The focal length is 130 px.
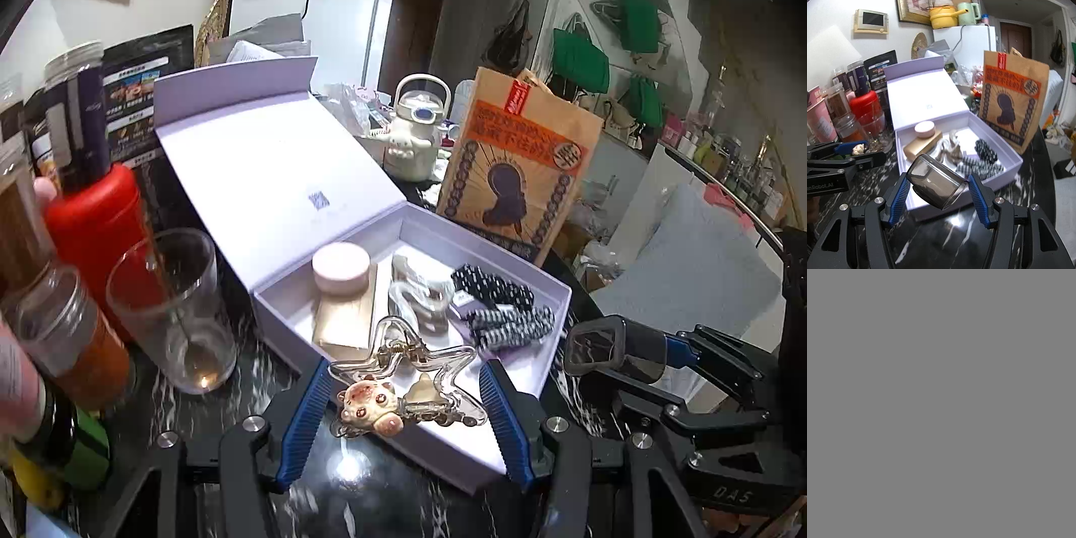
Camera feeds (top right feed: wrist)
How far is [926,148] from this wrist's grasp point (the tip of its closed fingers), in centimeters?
17.4

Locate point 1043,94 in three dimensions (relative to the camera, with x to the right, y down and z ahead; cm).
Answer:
(20.2, -8.3, 18.5)

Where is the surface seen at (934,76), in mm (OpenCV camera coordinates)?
(-24, -207, 423)

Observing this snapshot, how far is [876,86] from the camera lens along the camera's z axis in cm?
41.3

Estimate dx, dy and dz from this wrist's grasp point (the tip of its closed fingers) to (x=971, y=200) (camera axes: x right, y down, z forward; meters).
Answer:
(0.055, 0.075, 0.077)

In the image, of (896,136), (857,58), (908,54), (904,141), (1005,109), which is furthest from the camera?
(908,54)

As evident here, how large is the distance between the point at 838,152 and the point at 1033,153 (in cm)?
43.2

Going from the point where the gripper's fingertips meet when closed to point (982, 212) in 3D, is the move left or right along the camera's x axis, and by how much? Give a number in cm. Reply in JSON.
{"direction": "right", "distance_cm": 2.8}

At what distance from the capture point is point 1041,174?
22.7 centimetres

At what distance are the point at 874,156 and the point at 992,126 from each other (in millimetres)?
293

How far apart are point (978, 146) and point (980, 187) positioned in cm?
20.3

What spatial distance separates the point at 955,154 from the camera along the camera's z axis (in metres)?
0.28

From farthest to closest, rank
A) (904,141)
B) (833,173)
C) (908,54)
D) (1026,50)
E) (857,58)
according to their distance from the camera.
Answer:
(1026,50)
(908,54)
(857,58)
(904,141)
(833,173)

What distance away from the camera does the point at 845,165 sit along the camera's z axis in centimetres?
9.5

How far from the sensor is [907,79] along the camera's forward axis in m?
0.41

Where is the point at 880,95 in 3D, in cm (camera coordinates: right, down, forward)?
(-22.9, -15.2, 43.0)

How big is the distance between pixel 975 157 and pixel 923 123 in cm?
15.6

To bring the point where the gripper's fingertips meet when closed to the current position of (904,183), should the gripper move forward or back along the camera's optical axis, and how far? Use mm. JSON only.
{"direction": "back", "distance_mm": 31}

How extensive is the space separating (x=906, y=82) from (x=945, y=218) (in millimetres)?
415

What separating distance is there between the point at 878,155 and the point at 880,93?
1.237ft

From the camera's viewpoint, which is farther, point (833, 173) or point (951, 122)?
point (951, 122)

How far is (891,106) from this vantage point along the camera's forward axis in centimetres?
35.6

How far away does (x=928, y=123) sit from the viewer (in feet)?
1.06

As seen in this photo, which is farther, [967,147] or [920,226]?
[967,147]

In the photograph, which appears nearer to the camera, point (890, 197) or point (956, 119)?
point (890, 197)

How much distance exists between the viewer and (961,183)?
0.280 feet

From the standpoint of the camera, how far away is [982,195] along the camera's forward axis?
0.250 ft
